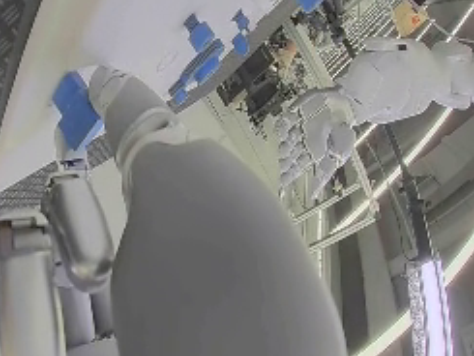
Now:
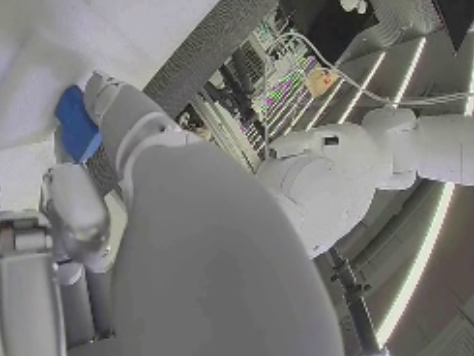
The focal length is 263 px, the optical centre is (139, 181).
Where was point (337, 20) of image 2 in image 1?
out of view
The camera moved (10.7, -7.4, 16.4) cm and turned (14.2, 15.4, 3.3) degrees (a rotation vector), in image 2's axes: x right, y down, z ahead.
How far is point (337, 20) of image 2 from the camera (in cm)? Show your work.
In image 1: out of view, so can't triangulate
Depth by eye ≈ 250.5 cm
